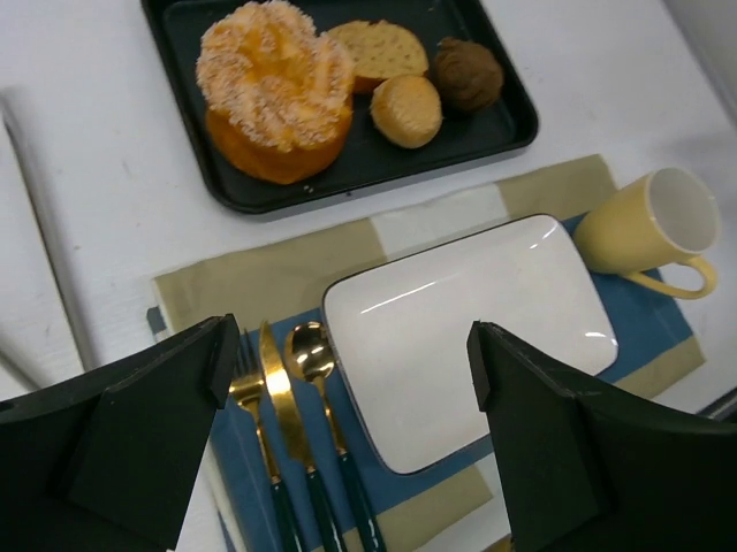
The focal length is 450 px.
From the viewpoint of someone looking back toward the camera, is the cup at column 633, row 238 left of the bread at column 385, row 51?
yes
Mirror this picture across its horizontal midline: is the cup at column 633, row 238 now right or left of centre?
right
